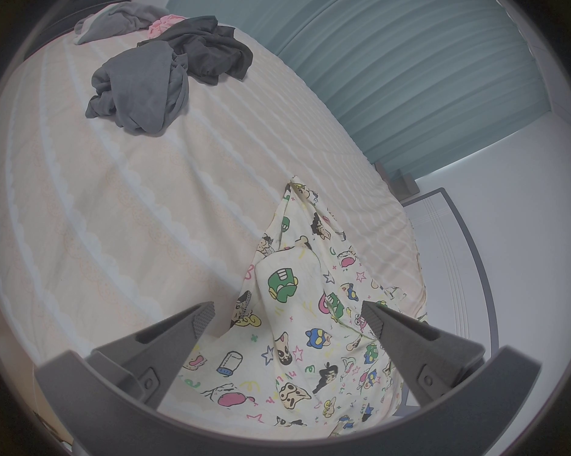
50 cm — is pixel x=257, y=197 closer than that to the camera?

yes

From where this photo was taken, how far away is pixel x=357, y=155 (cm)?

82.0 cm

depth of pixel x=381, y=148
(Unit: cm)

123.0 cm

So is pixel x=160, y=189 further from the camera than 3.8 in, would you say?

yes

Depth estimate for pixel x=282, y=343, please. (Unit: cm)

16.7 cm

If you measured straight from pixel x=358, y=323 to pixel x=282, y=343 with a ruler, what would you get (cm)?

20.9 cm

